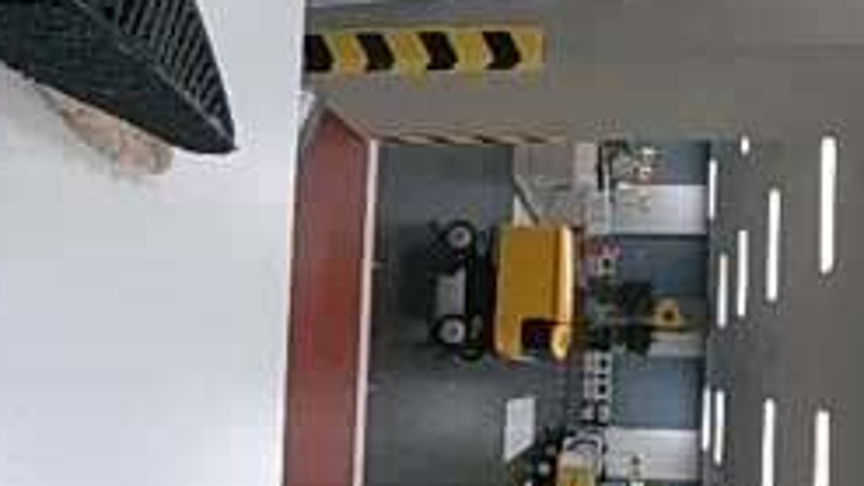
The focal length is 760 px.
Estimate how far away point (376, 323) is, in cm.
328.8
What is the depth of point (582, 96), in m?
2.436
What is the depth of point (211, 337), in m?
0.509
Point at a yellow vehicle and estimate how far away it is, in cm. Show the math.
Pixel: (505, 281)
Edge pixels: (502, 353), (510, 228)
Apparent span = √((510 - 502)² + (353 - 228)²) = 125 px
True span ≈ 70.0 cm
Depth = focal length · true span / apparent span = 760 · 70.0 / 125 = 425.6 cm
